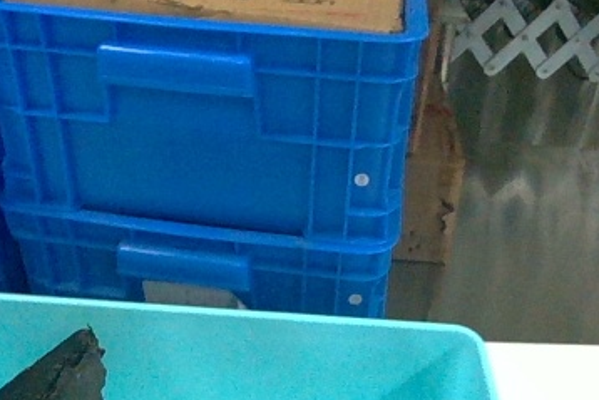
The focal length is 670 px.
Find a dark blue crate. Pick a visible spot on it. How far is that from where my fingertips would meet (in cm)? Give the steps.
Where the fingertips would meet: pixel (376, 357), depth ≈ 10.1 cm
Dark blue crate: pixel (101, 256), depth ≈ 53.9 cm
Ahead = object depth − fingertip depth = 53.9 − 10.1 = 43.8 cm
Right of the fingertips ≈ -18.2 cm
Down from the fingertips ≈ 1.8 cm
Total distance = √(ahead² + right² + down²) = √(43.8² + (-18.2)² + 1.8²) = 47.5 cm
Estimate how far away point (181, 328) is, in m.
0.35
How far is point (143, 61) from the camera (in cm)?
43.7
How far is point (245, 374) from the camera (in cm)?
36.6
